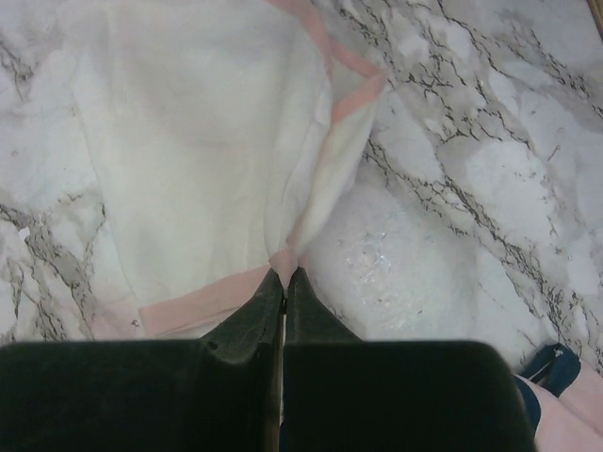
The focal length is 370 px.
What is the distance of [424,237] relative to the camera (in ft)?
0.689

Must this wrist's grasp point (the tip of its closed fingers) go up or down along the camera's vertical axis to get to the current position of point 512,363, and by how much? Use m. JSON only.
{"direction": "down", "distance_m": 0.058}

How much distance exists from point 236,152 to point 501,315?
0.577 ft

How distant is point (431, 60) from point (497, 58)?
0.128ft

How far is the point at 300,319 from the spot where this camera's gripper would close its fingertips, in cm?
5.8

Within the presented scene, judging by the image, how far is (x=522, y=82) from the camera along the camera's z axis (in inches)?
8.30

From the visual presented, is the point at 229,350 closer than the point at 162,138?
Yes

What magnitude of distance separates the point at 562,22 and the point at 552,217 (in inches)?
4.46

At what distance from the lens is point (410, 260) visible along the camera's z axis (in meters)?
0.210

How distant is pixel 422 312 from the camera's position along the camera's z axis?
210mm

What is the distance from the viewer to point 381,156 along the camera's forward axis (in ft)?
0.690

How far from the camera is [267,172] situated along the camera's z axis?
195 mm

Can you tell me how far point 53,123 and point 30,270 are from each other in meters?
0.085

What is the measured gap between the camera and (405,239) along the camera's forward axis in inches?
8.27

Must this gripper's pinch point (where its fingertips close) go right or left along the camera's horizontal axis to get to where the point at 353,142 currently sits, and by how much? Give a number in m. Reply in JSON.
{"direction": "right", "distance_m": 0.032}

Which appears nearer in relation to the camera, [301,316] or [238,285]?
[301,316]

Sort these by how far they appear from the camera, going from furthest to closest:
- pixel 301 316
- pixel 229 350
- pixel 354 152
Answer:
1. pixel 354 152
2. pixel 301 316
3. pixel 229 350

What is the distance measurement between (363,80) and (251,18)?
0.232 ft

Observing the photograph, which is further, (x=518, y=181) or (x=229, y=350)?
(x=518, y=181)

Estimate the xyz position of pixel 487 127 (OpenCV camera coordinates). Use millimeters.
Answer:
(105, -58, 211)

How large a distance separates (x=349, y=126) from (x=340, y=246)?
0.066 metres

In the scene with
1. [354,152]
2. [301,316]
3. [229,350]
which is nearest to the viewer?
[229,350]

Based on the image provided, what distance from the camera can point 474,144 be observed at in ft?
0.691

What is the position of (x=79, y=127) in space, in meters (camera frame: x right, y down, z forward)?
(-0.128, -0.057, 0.209)

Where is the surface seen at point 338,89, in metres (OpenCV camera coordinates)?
(0.019, -0.076, 0.202)

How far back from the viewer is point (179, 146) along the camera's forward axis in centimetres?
20.1

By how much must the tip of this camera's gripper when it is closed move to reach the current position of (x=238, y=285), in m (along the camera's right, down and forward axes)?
(-0.029, 0.011, 0.048)
